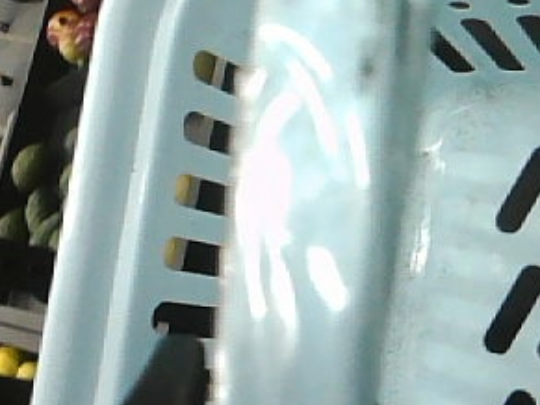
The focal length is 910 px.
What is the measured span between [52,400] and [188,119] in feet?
0.269

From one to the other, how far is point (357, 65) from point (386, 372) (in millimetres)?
273

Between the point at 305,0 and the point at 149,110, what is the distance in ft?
0.533

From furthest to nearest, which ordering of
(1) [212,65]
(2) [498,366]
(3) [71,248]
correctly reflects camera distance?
(2) [498,366], (1) [212,65], (3) [71,248]

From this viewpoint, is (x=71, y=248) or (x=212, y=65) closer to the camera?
(x=71, y=248)

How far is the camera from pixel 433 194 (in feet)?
1.112

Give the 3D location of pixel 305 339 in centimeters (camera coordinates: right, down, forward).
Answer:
(0.3, 1.2, 7.9)

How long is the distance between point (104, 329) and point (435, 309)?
5.53 inches

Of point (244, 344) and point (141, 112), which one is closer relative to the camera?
point (244, 344)

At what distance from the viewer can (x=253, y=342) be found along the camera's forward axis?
80 mm

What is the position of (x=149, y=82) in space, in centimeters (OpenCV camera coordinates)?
(-3.2, -3.1, 23.9)

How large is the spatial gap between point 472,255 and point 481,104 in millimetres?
54

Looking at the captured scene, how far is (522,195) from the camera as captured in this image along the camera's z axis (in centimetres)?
32.3

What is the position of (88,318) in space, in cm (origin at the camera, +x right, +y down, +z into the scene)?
(-4.6, 2.9, 23.3)

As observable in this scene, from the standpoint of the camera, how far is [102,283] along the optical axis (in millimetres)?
235

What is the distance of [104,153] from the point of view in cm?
23.1

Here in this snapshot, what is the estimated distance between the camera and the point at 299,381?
3.13 inches

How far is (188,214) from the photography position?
25.0cm

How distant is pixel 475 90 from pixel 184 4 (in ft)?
0.432

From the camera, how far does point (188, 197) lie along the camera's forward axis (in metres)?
0.255

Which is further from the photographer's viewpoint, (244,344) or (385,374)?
(385,374)

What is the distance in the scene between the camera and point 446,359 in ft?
1.081

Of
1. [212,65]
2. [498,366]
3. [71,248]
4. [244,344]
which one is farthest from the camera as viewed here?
[498,366]
